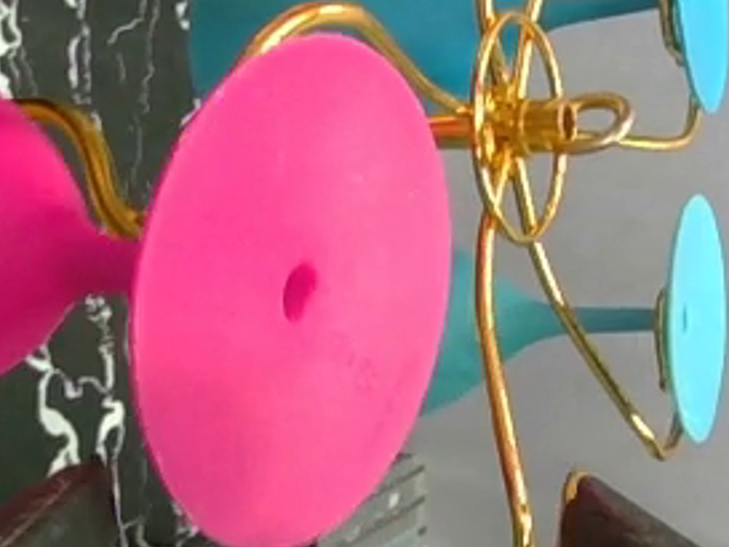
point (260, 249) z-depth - 140 mm
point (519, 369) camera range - 881 mm
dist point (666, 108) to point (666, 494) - 303 mm
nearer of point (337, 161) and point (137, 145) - point (337, 161)
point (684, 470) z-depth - 819 mm
